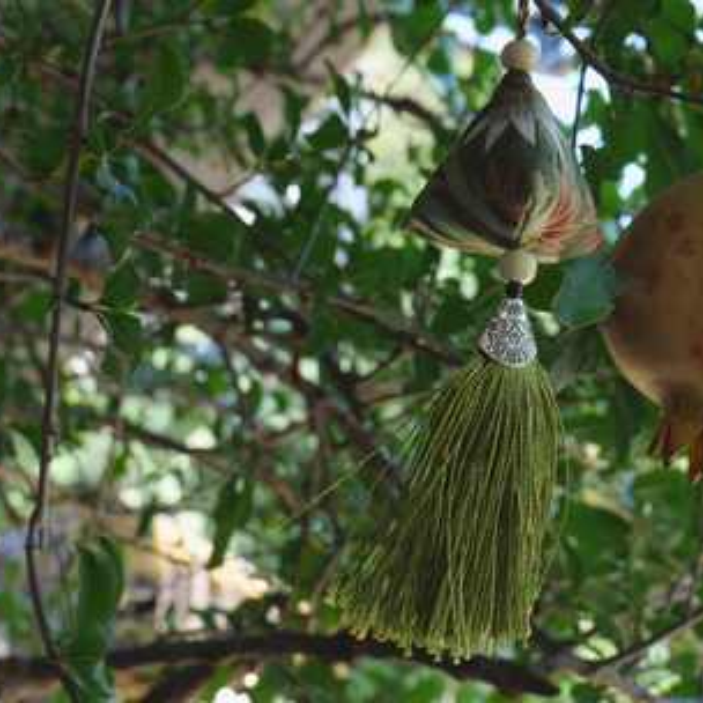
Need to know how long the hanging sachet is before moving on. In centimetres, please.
About 17.1 cm
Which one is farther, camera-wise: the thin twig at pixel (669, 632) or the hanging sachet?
The thin twig
